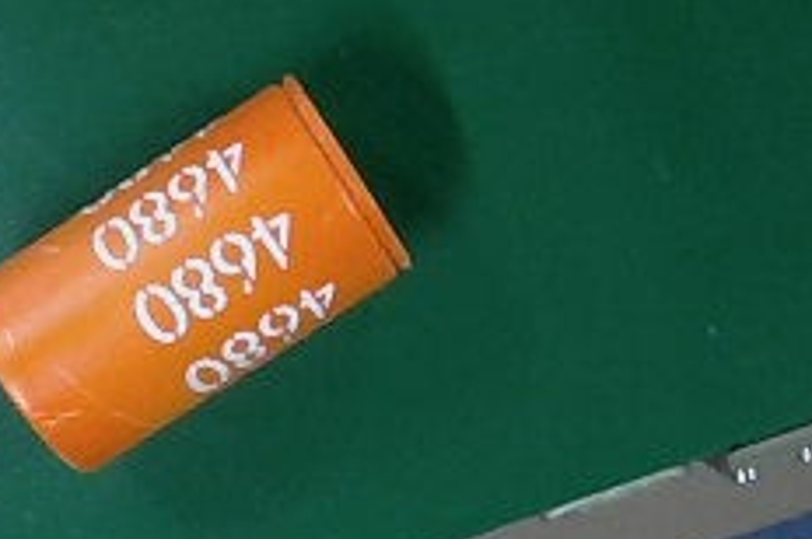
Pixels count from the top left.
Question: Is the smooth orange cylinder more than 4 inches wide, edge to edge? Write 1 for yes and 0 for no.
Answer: 0

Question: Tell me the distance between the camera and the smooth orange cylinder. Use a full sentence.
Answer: Seen from the camera, the smooth orange cylinder lies at a depth of 12.4 inches.

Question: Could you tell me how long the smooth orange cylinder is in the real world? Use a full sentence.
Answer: The length of the smooth orange cylinder is about 3.2 inches.

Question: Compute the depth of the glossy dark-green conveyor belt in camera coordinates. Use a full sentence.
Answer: Looking through the camera, the glossy dark-green conveyor belt is about 13.3 inches away.

